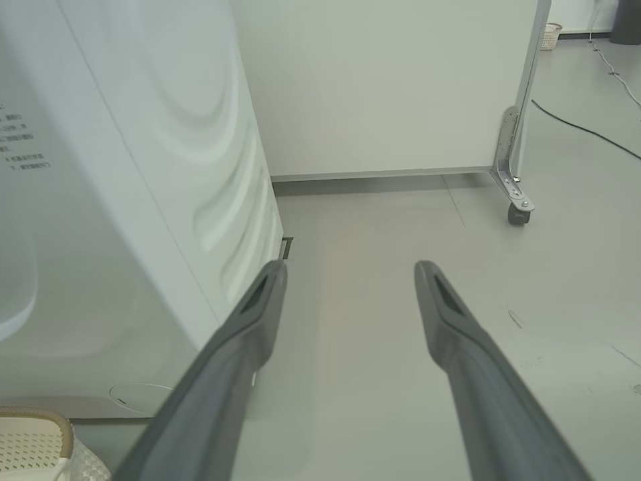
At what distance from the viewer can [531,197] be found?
87.5 centimetres

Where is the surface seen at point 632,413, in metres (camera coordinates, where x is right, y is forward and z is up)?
(0.452, 0.417, -0.248)

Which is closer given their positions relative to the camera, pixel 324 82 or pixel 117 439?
pixel 117 439

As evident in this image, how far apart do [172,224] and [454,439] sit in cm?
45.4

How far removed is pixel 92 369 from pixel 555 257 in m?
0.848

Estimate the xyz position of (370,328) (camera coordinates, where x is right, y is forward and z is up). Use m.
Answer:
(0.091, 0.597, -0.164)

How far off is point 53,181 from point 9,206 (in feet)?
0.222

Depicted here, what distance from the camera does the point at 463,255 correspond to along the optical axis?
2.368 feet

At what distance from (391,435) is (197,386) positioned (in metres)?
0.470

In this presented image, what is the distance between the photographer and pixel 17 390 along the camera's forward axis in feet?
1.375

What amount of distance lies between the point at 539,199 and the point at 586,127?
63.1 cm

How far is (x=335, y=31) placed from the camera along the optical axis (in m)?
0.700

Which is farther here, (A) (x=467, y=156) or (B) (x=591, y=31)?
(B) (x=591, y=31)

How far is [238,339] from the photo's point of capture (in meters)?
0.081

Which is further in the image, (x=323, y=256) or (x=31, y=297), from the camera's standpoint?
(x=323, y=256)

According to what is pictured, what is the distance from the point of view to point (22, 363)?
0.374m

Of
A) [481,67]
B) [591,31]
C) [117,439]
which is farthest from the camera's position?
[591,31]

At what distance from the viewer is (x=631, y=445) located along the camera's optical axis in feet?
1.262

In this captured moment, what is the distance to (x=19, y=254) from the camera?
0.952ft

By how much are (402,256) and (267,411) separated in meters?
0.436

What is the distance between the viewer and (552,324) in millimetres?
555

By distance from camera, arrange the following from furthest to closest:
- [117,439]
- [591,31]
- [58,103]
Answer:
[591,31]
[117,439]
[58,103]

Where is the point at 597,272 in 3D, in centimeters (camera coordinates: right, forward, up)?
(57.3, 63.6, -6.4)
